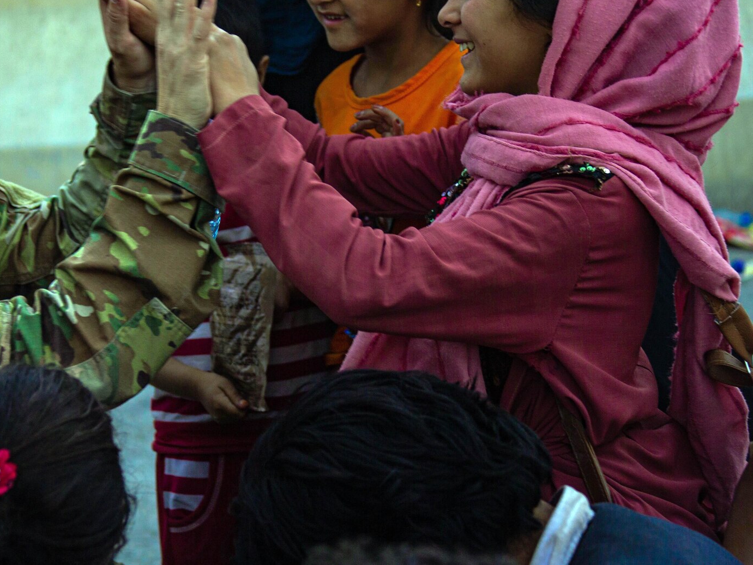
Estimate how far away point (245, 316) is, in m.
4.527
